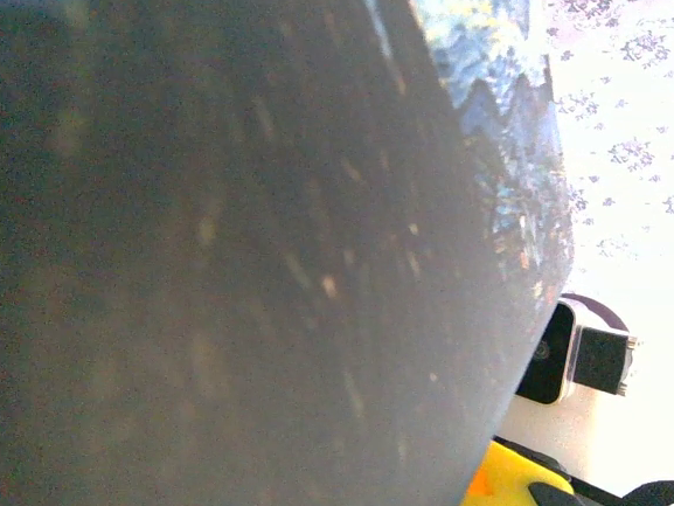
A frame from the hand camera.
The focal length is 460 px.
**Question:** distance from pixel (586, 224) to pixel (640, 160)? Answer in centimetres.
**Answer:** 9 cm

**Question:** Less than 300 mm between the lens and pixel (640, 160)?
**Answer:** No

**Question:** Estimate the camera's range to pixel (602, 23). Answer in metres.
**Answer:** 0.52 m

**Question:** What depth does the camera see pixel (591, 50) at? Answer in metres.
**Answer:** 0.53 m

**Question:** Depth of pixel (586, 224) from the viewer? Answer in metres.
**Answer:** 0.55 m

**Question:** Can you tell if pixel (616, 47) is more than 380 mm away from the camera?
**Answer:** Yes

